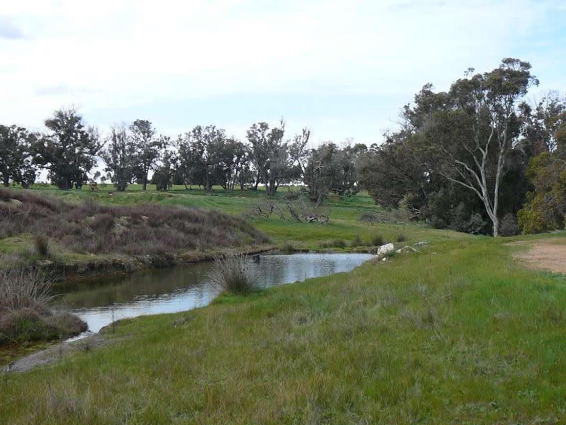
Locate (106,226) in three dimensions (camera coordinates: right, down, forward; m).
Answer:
(-10.52, 0.85, 32.65)

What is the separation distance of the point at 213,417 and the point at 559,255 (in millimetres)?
15499

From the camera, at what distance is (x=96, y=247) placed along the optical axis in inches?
1149

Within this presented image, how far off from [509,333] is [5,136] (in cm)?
7495

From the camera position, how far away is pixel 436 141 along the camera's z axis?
4713 centimetres

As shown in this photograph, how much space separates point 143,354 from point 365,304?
4.80m

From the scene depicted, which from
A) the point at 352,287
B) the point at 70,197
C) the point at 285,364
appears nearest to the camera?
the point at 285,364

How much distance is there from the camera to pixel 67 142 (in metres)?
78.2

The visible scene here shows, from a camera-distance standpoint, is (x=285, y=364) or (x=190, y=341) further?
(x=190, y=341)

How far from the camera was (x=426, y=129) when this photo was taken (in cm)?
4769

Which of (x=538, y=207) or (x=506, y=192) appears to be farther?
(x=506, y=192)

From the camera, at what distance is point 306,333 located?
9156 millimetres

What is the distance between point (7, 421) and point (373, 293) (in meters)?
8.54

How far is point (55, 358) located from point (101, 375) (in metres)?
3.32

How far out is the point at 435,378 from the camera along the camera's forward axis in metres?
6.44

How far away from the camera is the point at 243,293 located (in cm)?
1629

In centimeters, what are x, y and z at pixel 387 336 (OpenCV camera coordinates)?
(164, 193, 860)

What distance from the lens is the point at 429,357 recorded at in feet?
23.9

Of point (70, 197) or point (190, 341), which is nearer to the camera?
point (190, 341)

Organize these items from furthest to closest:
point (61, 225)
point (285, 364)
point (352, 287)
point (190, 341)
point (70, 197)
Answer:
point (70, 197) > point (61, 225) > point (352, 287) > point (190, 341) > point (285, 364)

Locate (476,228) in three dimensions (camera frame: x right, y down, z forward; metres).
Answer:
(17.93, 1.46, 51.19)

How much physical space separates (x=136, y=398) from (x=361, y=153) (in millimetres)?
61942

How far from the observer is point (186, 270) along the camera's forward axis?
93.8 ft
